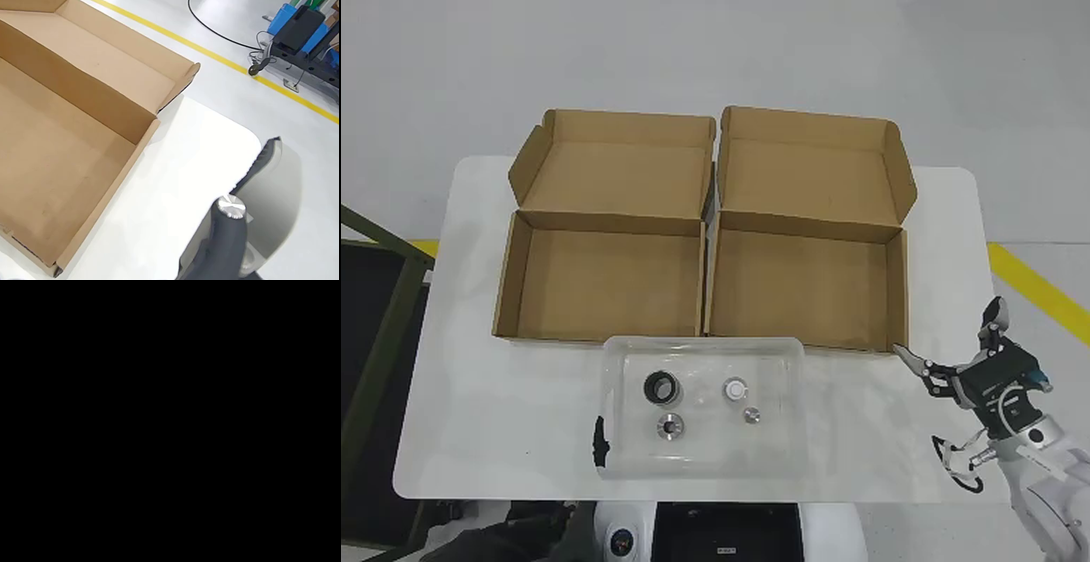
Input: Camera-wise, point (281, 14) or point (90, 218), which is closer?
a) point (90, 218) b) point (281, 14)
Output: a
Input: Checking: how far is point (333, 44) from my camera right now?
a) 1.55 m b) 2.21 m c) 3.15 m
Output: b
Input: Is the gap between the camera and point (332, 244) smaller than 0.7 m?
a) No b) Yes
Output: a
